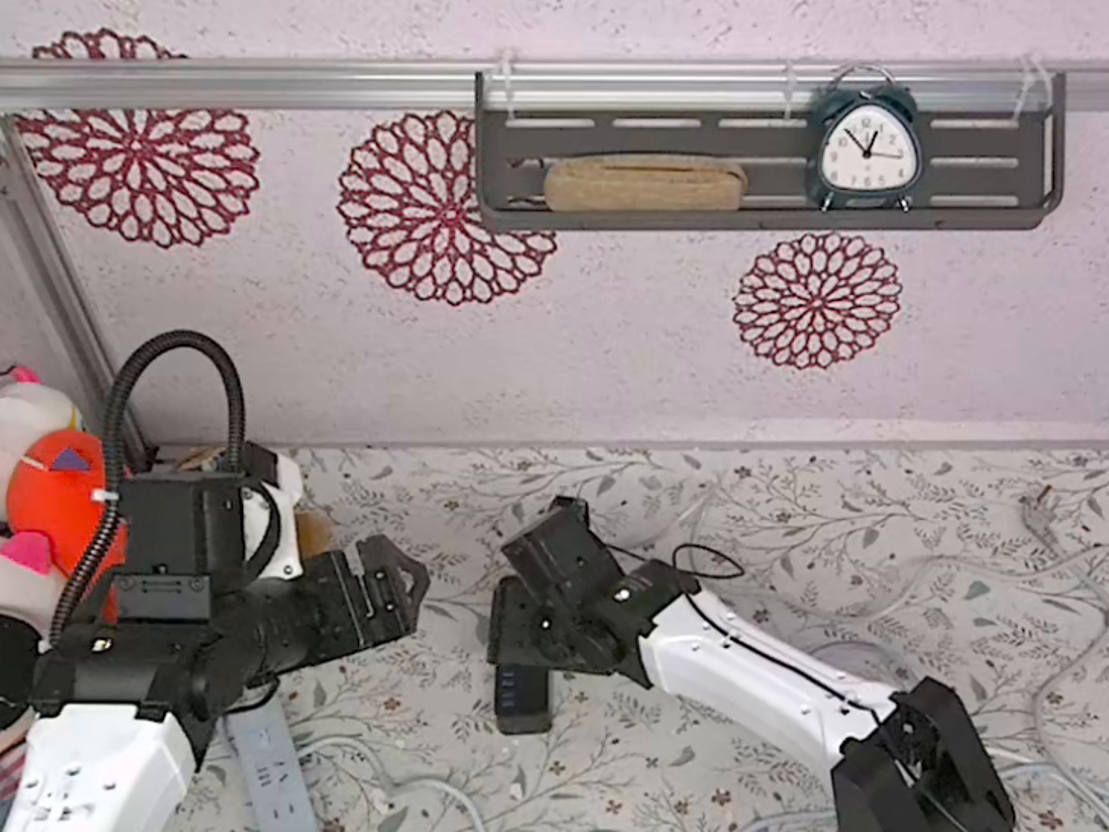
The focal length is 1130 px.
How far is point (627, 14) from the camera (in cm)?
92.0
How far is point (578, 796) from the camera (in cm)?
97.9
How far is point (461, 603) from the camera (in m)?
1.11
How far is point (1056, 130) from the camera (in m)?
0.93
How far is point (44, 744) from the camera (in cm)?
51.5
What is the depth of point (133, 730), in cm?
51.5
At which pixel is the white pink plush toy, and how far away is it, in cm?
(22, 416), 97.1 cm
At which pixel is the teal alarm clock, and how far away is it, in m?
(866, 146), 0.915 m
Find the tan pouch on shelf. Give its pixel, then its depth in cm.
(580, 183), 90.1 cm
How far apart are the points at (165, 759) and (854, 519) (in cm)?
81.7
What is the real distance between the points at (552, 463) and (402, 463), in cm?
16.4
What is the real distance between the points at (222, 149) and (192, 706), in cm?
64.7
